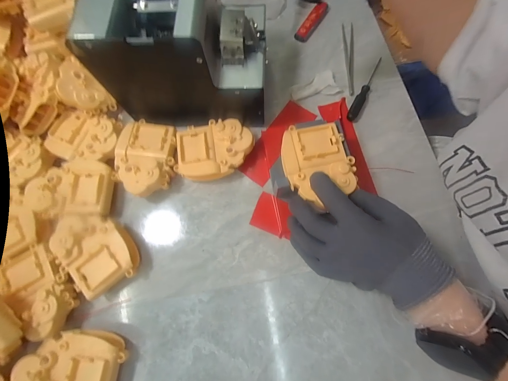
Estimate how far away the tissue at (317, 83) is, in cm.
35.7
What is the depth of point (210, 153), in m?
0.300
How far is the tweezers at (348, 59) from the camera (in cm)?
36.9
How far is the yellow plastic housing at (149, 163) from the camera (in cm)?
32.2
